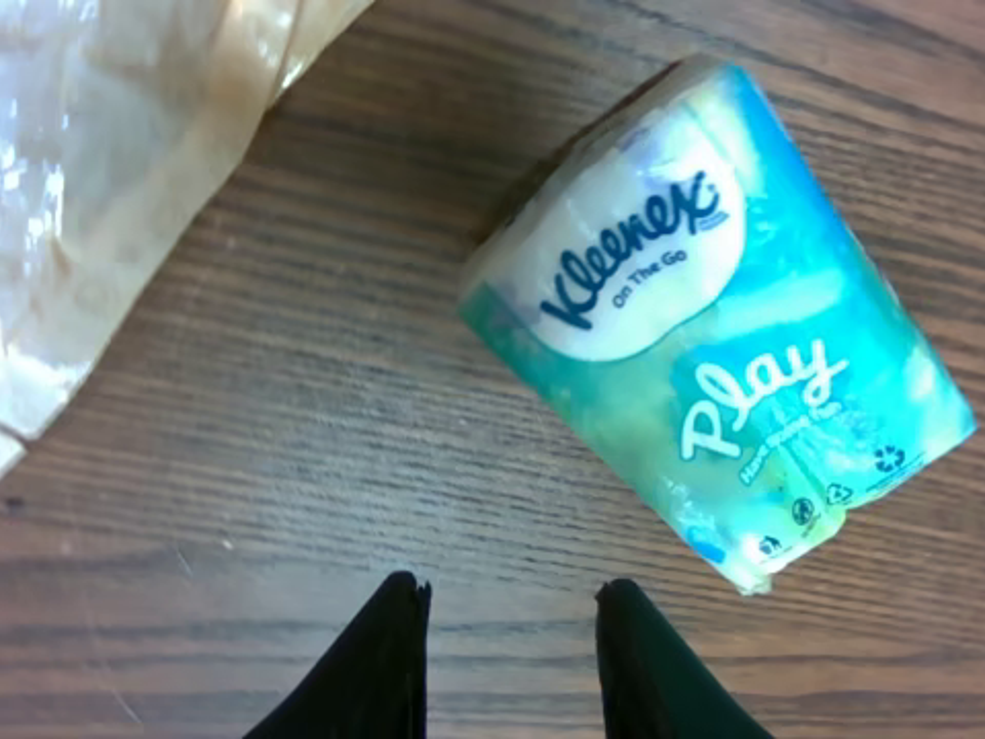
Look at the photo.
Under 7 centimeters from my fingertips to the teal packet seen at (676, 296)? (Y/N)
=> Y
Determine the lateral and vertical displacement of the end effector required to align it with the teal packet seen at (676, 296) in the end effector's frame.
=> right: 2.0 centimeters, up: 4.2 centimeters
